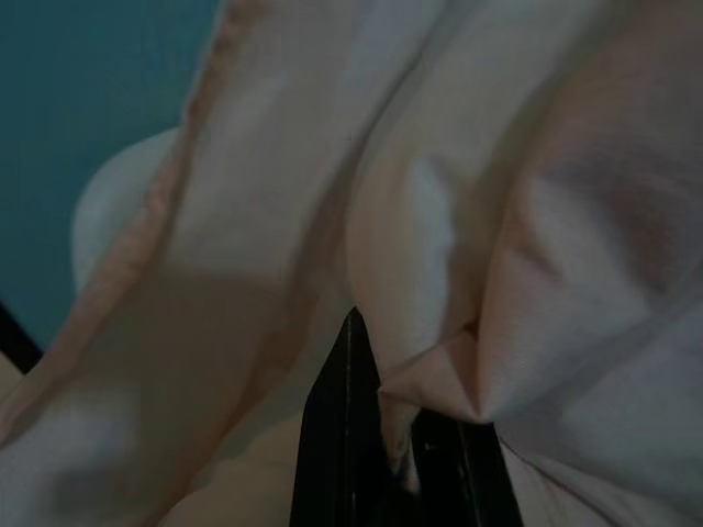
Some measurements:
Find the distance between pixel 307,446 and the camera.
6.7 cm.
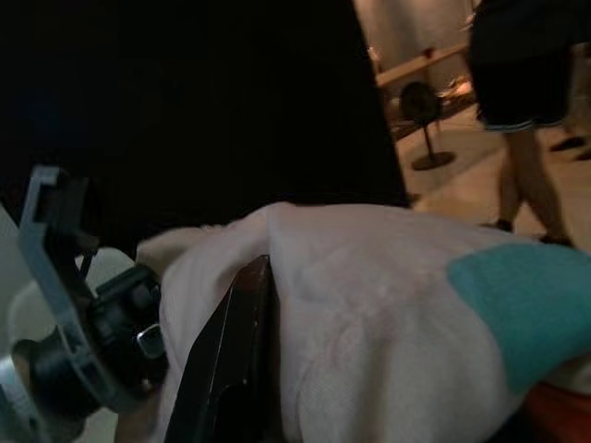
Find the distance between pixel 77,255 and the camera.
18.3 cm.
